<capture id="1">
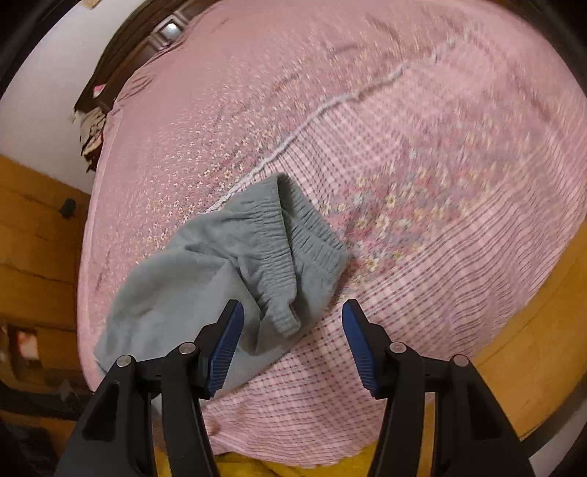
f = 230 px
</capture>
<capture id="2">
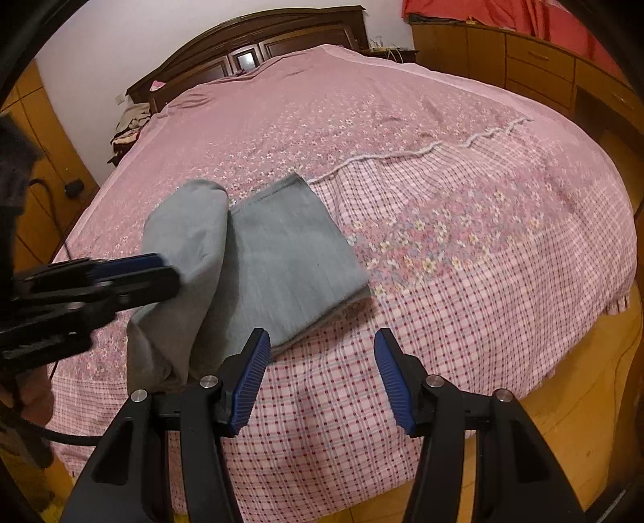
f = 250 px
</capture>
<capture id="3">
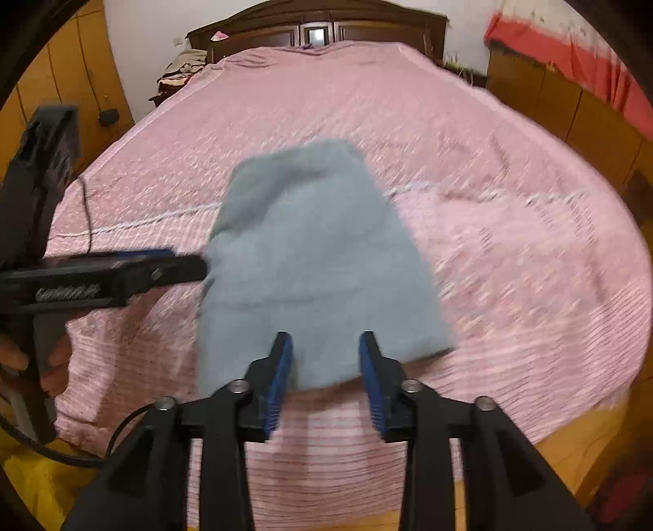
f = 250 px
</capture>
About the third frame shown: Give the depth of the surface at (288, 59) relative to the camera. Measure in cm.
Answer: Roughly 106 centimeters
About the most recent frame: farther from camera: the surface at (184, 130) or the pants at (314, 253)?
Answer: The surface at (184, 130)
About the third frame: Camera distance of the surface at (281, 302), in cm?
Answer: Roughly 16 centimeters
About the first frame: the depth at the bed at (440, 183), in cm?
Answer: Roughly 14 centimeters
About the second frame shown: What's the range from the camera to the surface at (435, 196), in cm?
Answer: Roughly 21 centimeters
